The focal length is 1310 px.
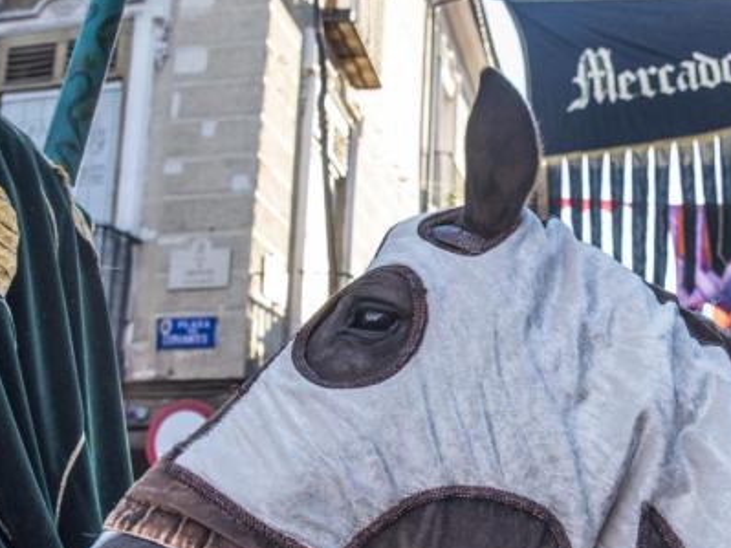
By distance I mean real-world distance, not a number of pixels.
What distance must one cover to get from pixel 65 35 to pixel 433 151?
660cm

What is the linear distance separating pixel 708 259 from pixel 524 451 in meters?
4.58

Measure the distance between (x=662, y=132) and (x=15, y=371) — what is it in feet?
14.9

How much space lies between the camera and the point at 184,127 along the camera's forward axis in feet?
37.4

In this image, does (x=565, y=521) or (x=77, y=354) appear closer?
(x=565, y=521)

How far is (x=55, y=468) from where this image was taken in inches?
82.1

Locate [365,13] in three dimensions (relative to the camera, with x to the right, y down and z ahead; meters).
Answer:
(0.02, -2.66, 13.71)

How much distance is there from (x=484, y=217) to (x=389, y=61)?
14.0 meters

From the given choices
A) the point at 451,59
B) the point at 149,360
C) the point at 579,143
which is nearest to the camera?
the point at 579,143

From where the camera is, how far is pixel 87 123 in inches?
123

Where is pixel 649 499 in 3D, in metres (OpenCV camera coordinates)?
(0.32, 0.26, 1.46)

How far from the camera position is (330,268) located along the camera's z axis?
10881 millimetres

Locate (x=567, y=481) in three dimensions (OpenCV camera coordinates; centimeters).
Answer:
(22, 23, 144)

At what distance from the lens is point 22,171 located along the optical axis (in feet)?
7.46

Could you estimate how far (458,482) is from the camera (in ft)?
4.75

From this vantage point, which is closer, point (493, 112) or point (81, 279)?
point (493, 112)

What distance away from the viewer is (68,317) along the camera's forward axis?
2266 mm

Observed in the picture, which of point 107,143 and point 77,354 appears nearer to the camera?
point 77,354

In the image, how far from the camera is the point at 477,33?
64.5ft

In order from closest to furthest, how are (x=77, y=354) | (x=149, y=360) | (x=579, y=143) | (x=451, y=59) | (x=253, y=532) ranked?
(x=253, y=532) → (x=77, y=354) → (x=579, y=143) → (x=149, y=360) → (x=451, y=59)

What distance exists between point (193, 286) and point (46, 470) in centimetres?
897

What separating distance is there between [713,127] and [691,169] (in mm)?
232

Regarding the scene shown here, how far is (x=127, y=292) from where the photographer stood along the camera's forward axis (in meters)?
11.0
